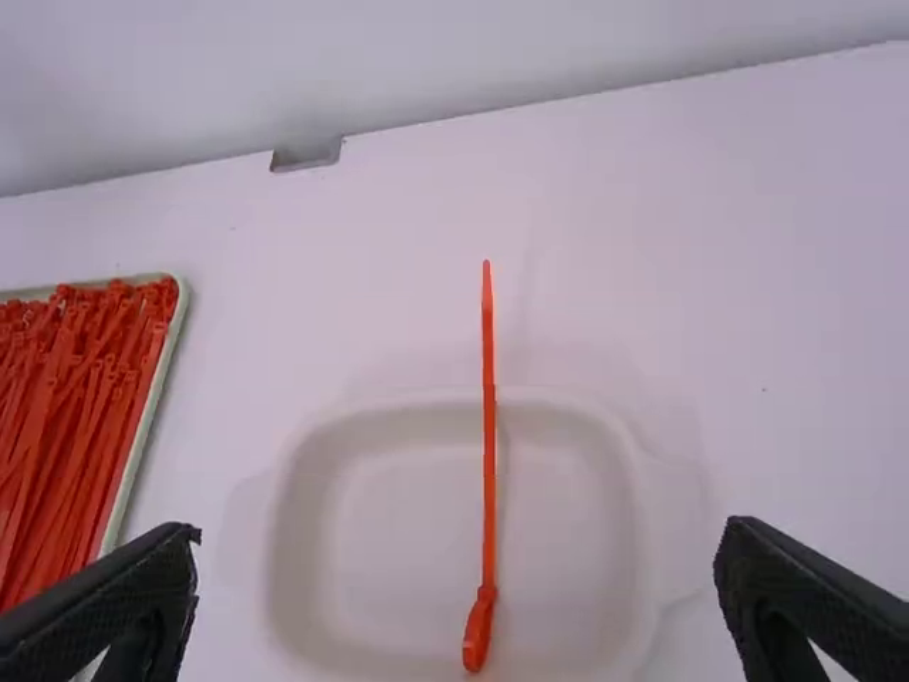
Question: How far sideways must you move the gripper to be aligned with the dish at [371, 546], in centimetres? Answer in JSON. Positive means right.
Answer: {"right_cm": -4.9}

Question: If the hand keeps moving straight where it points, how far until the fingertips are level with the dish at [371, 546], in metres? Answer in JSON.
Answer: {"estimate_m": 0.159}

